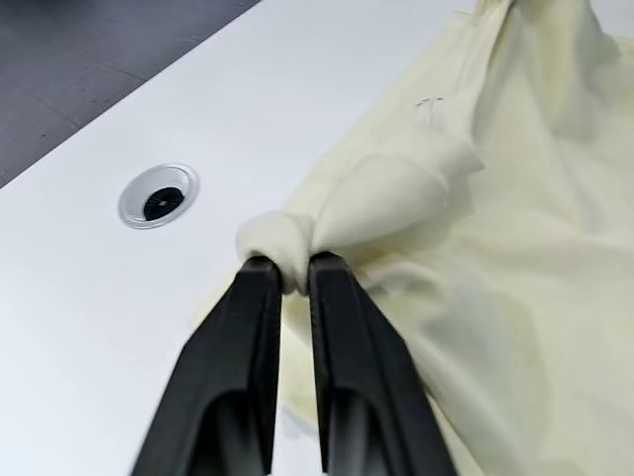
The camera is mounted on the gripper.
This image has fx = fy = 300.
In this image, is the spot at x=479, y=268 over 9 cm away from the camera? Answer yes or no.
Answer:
yes
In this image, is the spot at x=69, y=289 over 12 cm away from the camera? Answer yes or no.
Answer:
yes
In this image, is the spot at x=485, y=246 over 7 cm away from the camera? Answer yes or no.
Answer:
yes
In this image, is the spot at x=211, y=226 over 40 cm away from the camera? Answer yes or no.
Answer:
no
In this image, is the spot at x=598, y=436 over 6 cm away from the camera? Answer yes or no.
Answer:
yes
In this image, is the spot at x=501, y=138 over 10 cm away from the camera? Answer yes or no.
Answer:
yes
